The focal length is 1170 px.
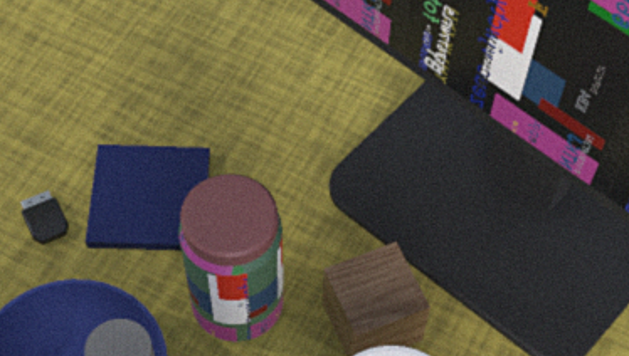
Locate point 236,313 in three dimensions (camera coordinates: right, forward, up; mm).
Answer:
(-49, 735, -85)

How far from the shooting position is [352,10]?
806mm

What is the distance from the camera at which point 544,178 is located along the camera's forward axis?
79.5cm

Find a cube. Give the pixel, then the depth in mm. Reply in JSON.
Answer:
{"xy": [375, 301], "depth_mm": 739}

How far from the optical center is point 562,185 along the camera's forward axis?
0.80m

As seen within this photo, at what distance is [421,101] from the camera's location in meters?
0.87

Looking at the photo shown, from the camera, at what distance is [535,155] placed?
767 mm

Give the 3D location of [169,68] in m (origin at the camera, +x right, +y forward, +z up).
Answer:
(-0.110, 0.898, 0.083)

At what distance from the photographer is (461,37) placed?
2.424 feet

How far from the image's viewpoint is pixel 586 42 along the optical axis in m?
0.66

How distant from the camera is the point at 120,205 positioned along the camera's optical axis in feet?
2.70
